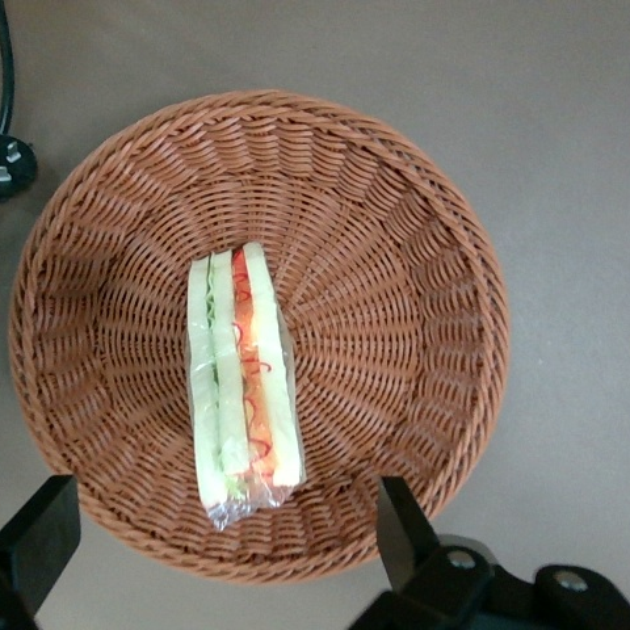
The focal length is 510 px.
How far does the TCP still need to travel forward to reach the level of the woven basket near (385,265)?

17.3 cm

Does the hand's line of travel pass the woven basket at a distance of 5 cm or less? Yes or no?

no

